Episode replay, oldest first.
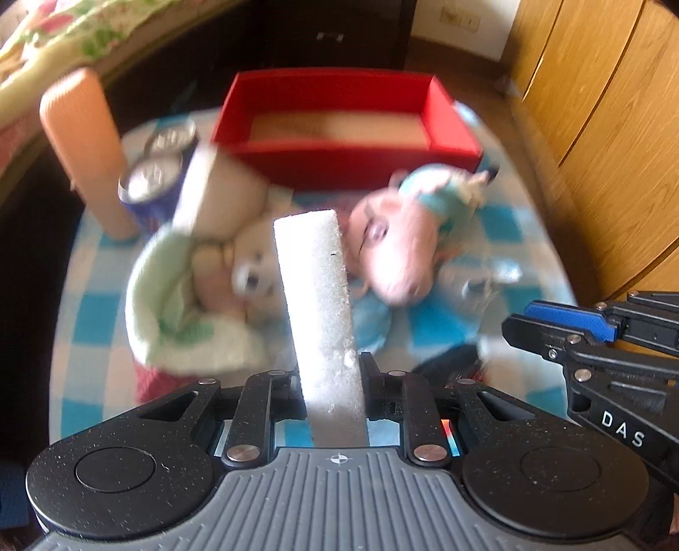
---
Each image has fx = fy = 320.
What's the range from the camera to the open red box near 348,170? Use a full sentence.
From where the picture was taken, the open red box near 348,170 is about 31.3 centimetres away.
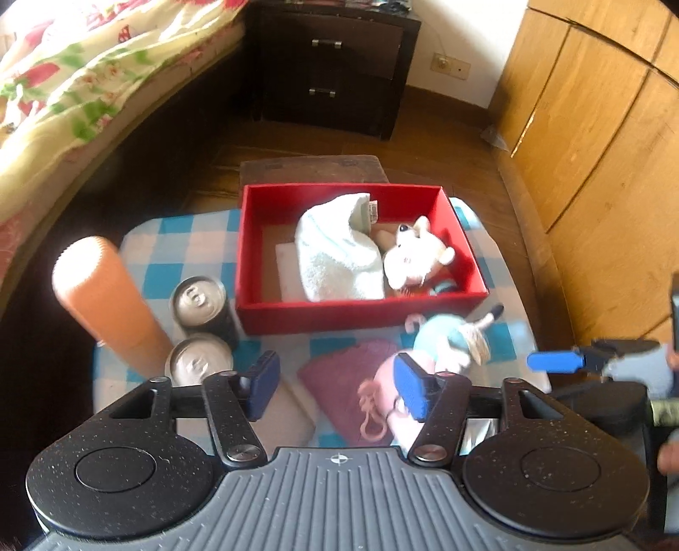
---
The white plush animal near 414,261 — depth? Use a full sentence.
The white plush animal near 414,261 appears at a camera distance of 36.0 centimetres.
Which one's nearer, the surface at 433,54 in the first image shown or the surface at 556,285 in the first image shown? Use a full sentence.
Depth-wise, of the surface at 433,54 in the first image shown and the surface at 556,285 in the first image shown, the nearer is the surface at 556,285 in the first image shown.
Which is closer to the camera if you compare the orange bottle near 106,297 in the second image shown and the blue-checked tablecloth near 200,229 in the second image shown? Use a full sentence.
Measured from the camera, the closer of the orange bottle near 106,297 in the second image shown and the blue-checked tablecloth near 200,229 in the second image shown is the orange bottle.
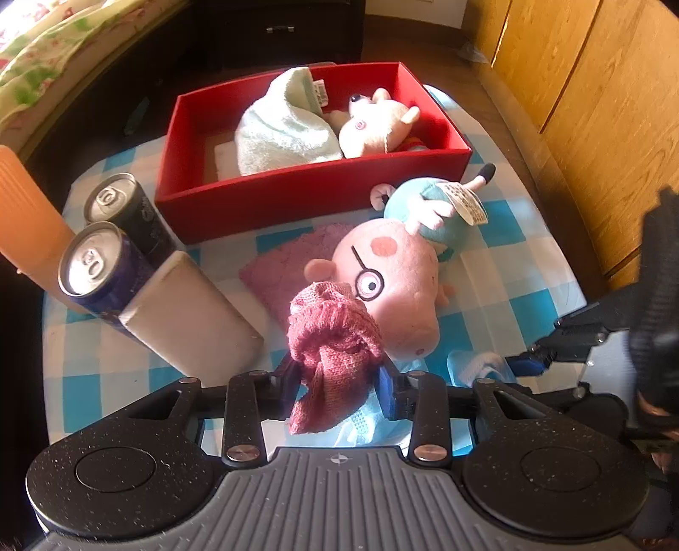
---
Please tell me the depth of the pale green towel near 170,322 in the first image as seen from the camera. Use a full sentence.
Seen from the camera, the pale green towel near 170,322 in the first image lies at a depth of 20.9 centimetres.
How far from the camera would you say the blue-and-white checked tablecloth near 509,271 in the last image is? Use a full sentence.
Measured from the camera, the blue-and-white checked tablecloth near 509,271 in the last image is 28.1 centimetres away.
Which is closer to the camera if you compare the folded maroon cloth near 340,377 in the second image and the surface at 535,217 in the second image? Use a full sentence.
Of the folded maroon cloth near 340,377 in the second image and the surface at 535,217 in the second image, the shallower in depth is the folded maroon cloth near 340,377 in the second image.
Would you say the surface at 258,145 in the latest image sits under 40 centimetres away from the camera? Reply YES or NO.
YES
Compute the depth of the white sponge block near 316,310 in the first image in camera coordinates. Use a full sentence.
The depth of the white sponge block near 316,310 in the first image is 9.8 centimetres.
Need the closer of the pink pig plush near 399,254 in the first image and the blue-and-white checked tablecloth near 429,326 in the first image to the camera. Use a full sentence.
Between the blue-and-white checked tablecloth near 429,326 in the first image and the pink pig plush near 399,254 in the first image, the nearer to the camera turns out to be the pink pig plush.
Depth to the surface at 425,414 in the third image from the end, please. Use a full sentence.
In camera coordinates, the surface at 425,414 in the third image from the end has a depth of 7.5 centimetres.
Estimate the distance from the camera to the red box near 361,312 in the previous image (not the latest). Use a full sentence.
The z-distance from the camera to the red box near 361,312 in the previous image (not the latest) is 33.4 centimetres.
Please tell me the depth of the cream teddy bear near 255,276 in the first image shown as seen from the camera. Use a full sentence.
The cream teddy bear near 255,276 in the first image shown appears at a camera distance of 22.5 centimetres.
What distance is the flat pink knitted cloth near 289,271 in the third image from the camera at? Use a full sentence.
The picture puts the flat pink knitted cloth near 289,271 in the third image at a depth of 25.7 centimetres.
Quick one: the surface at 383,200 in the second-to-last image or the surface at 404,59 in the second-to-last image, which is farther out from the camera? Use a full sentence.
As for the surface at 404,59 in the second-to-last image and the surface at 383,200 in the second-to-last image, the farther away is the surface at 404,59 in the second-to-last image.
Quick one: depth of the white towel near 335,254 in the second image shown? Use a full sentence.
The range from the camera to the white towel near 335,254 in the second image shown is 40.1 centimetres.
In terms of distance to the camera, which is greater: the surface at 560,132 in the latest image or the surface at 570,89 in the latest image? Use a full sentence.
Ranking the surface at 560,132 in the latest image and the surface at 570,89 in the latest image by depth, the farther comes out as the surface at 560,132 in the latest image.
